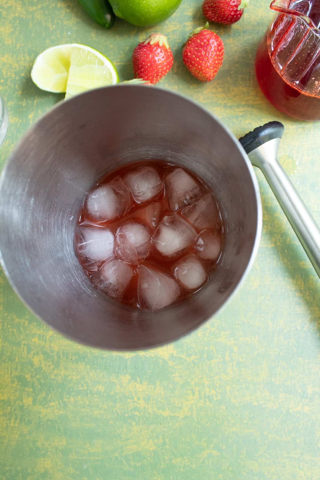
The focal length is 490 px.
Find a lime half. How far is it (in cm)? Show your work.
Location: (72, 70)
Edges: (32, 69), (115, 70)
Apparent span = √((115 - 32)² + (70 - 69)²) = 83 px
True span ≈ 5.4 cm
Depth = focal length · true span / apparent span = 490 · 5.4 / 83 = 31.9 cm
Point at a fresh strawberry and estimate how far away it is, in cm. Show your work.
Location: (203, 54)
Edges: (203, 81), (207, 22)
Apparent span = √((207 - 203)² + (81 - 22)²) = 59 px
True span ≈ 3.7 cm
Depth = focal length · true span / apparent span = 490 · 3.7 / 59 = 30.7 cm
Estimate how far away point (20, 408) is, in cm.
32.6
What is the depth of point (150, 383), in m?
0.320
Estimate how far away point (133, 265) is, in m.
0.303
